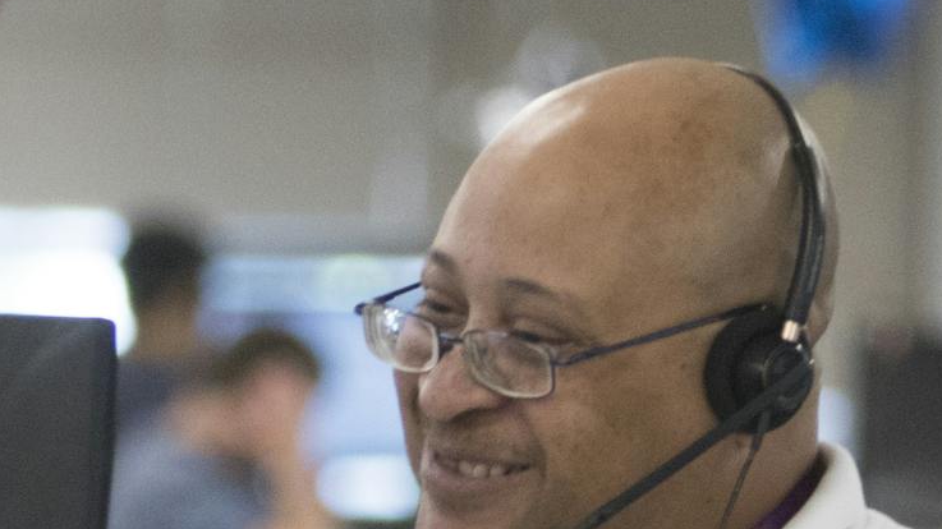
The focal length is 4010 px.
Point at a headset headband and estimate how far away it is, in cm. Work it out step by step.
Location: (807, 216)
Endpoints: (767, 77), (803, 343)
Apparent size = √((803 - 767)² + (343 - 77)²) = 268 px
Physical size ≈ 12.6 cm
Distance = focal length · physical size / apparent size = 4010 · 12.6 / 268 = 188.5 cm
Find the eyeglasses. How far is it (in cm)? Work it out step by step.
Location: (487, 349)
Endpoints: (371, 341), (745, 308)
Apparent size = √((745 - 371)² + (341 - 308)²) = 375 px
Physical size ≈ 17.6 cm
Distance = focal length · physical size / apparent size = 4010 · 17.6 / 375 = 188.2 cm
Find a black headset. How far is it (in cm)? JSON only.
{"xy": [753, 340], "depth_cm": 186.8}
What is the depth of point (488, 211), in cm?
187.7
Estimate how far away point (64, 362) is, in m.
1.574
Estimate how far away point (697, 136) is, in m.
1.875
